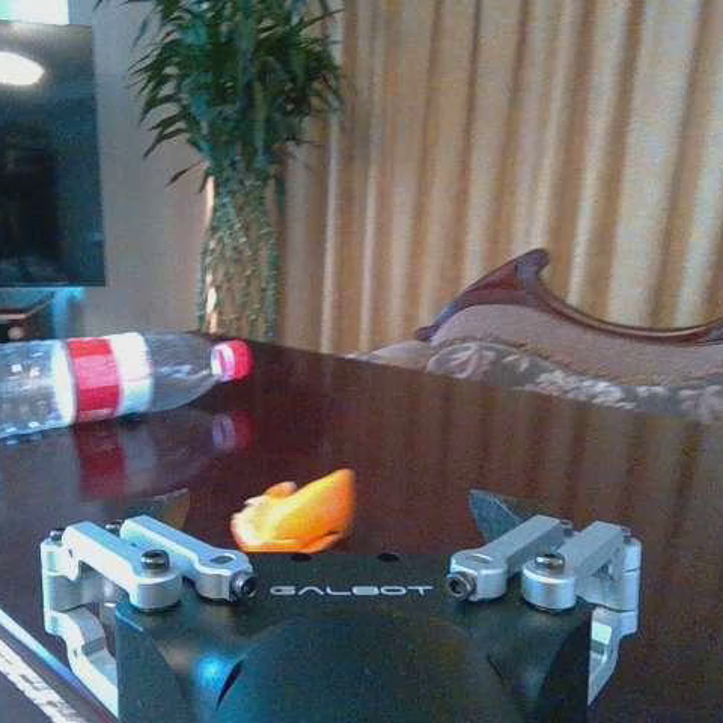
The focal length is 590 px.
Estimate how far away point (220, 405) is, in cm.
47.9
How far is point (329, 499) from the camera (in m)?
0.260
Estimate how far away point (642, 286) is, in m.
1.937
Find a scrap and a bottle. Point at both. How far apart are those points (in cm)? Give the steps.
Scrap: at (297, 512), depth ≈ 25.4 cm
Bottle: at (98, 380), depth ≈ 40.2 cm
Gap across the image ≈ 14.7 cm
Depth gap = 40.2 − 25.4 = 14.8 cm
Straight-line distance = √(gap across the image² + depth gap²) = √(14.7² + 14.8²) = 20.9 cm
